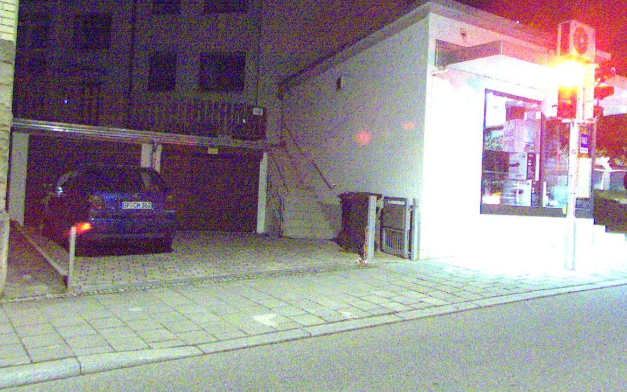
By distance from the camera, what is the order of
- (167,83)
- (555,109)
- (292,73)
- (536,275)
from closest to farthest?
(536,275), (555,109), (292,73), (167,83)

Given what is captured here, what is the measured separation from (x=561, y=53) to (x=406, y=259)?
5342 millimetres

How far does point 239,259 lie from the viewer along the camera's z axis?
8.07 m

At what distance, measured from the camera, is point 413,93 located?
9463 millimetres

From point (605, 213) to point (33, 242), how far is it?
743 inches

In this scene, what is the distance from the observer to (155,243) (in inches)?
336

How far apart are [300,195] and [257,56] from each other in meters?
6.07

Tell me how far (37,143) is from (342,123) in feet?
22.7

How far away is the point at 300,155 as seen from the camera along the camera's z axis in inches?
581

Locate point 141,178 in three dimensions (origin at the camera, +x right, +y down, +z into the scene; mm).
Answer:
(-2679, -253, 7988)

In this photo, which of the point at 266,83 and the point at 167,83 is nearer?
the point at 266,83

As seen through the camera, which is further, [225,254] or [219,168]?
[219,168]

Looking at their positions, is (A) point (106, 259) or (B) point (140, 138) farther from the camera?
(B) point (140, 138)

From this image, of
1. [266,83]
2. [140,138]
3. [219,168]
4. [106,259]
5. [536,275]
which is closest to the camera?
[106,259]

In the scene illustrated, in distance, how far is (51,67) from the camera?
1839cm

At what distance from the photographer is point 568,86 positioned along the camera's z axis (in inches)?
354

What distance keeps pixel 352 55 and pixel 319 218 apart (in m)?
3.71

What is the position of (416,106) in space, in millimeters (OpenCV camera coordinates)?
(1743, -1475, 9332)

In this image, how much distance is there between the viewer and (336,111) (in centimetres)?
1250

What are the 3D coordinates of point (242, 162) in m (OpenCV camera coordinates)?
(-1.86, -0.81, 13.53)

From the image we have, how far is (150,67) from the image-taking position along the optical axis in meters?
20.9

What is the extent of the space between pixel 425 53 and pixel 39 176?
853 centimetres

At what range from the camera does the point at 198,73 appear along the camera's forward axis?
1836 centimetres
